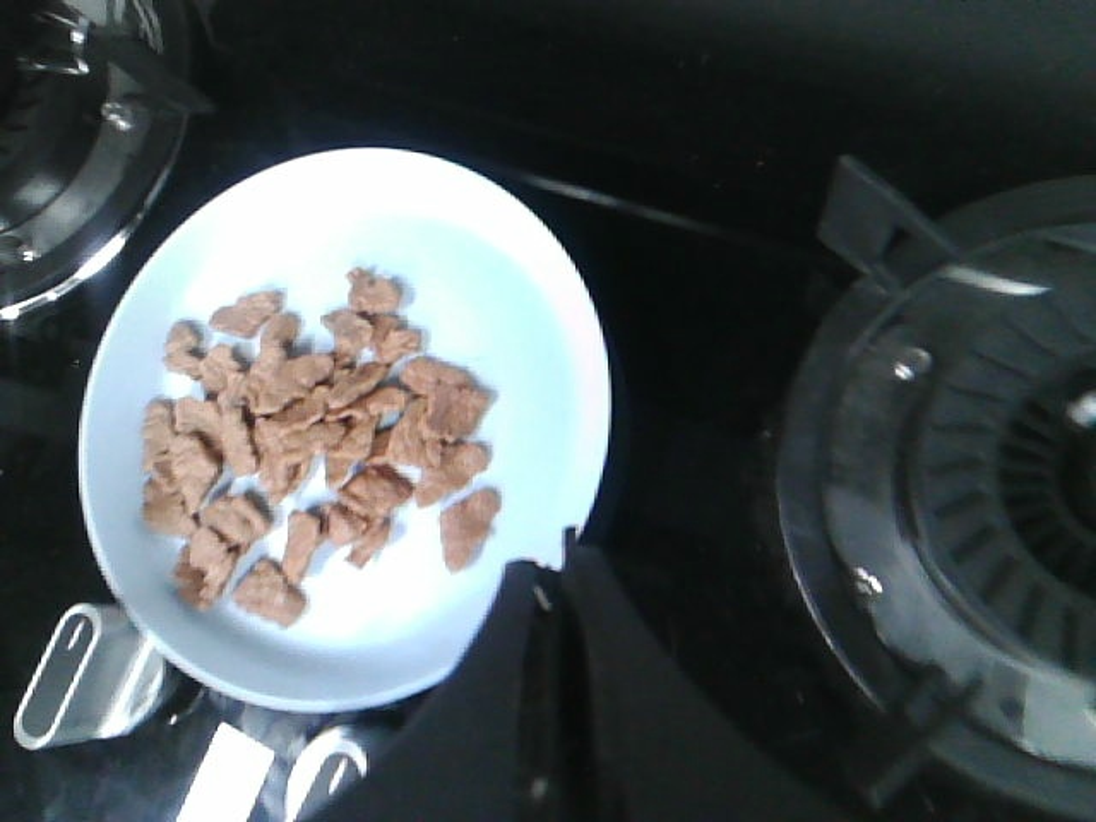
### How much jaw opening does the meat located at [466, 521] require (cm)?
1.6 centimeters.

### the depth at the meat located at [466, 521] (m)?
0.274 meters.

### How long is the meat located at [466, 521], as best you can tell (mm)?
26 millimeters.

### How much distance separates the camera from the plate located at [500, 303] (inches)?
11.2 inches.

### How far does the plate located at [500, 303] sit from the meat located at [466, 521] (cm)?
7.3 centimeters.

